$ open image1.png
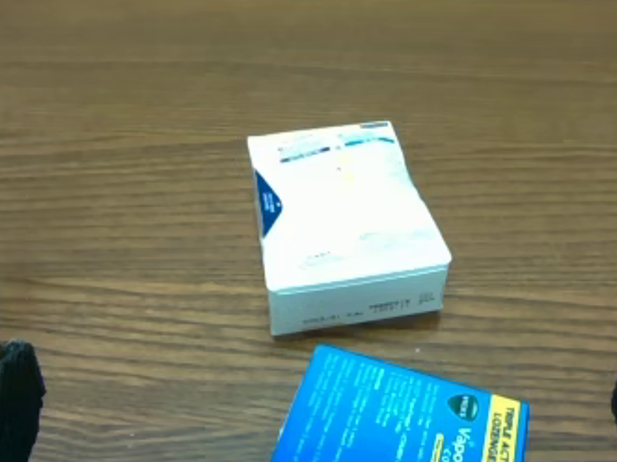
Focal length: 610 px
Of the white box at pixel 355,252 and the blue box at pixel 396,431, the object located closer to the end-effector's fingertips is the blue box.
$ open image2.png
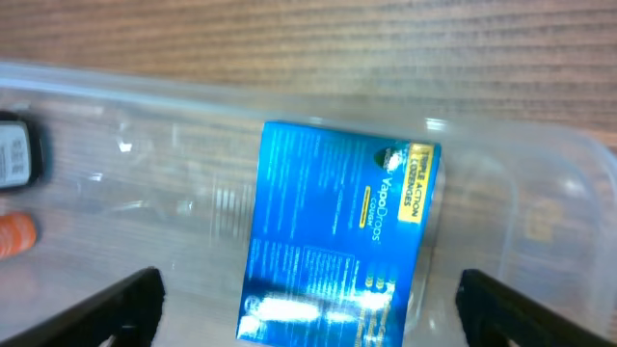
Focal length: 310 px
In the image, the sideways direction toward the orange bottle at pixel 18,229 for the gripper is left.
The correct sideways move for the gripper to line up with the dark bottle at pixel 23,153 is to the left.
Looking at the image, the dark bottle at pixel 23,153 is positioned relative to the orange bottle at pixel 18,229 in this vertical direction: up.
